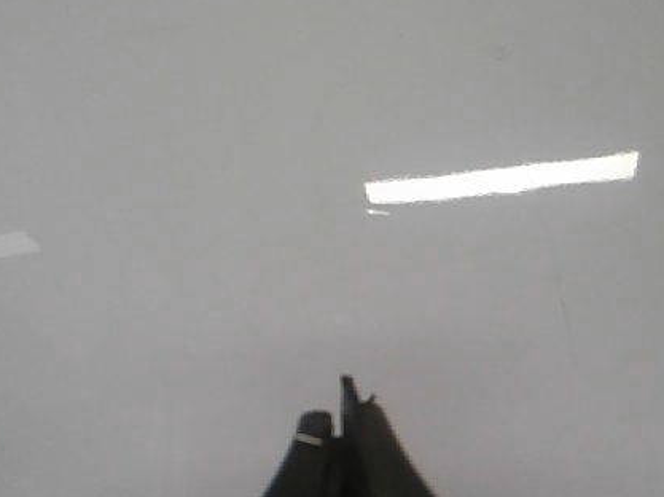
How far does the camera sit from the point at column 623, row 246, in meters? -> 0.341 m.
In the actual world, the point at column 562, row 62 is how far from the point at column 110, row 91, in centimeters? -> 20.9 cm.
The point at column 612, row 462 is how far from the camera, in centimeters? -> 34.4 cm.
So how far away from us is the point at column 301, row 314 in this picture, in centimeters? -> 36.0 cm.
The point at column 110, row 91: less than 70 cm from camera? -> Yes.
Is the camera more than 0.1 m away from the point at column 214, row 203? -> Yes.
